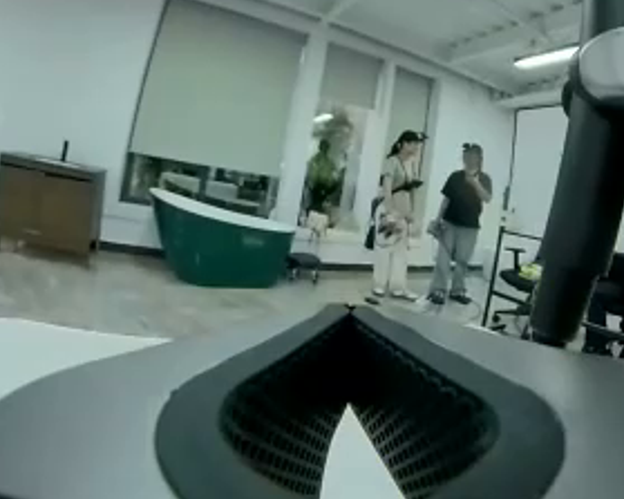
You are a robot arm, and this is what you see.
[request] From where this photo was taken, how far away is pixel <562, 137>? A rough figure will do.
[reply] Around 1.7 metres.
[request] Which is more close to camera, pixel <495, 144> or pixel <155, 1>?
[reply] Pixel <155, 1>.
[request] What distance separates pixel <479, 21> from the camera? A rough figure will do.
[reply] Around 2.6 metres.
